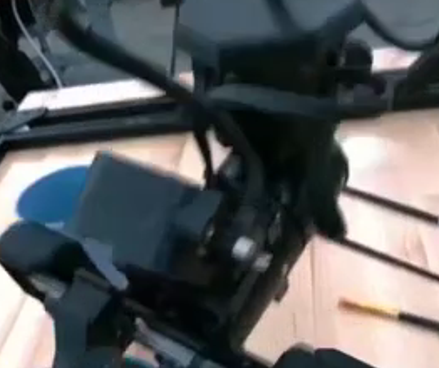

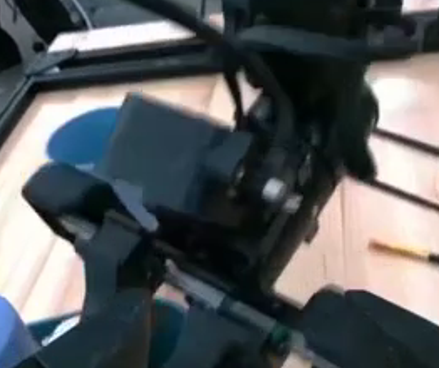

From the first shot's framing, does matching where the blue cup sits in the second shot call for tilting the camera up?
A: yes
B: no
B
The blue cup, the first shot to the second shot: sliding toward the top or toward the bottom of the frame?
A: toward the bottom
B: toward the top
B
